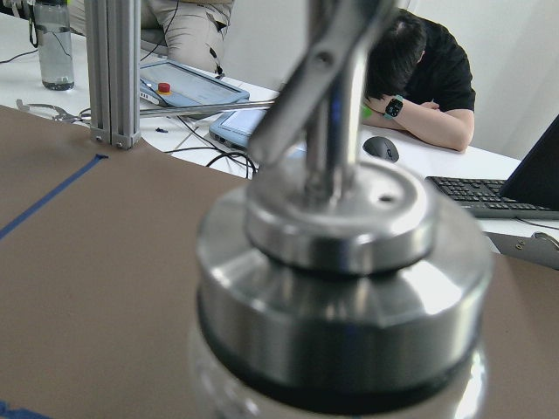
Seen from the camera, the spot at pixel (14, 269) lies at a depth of 15.7 in.
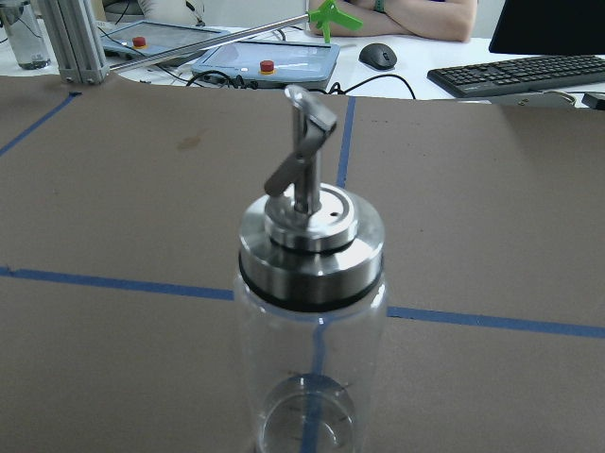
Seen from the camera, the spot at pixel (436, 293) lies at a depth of 13.7 in.
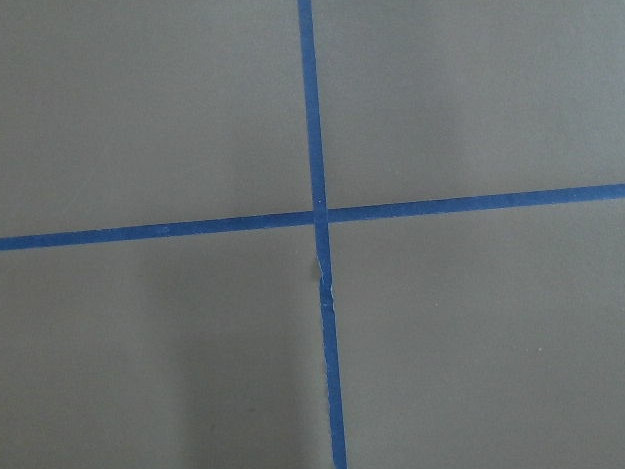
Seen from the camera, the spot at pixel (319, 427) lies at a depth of 13.4 in.
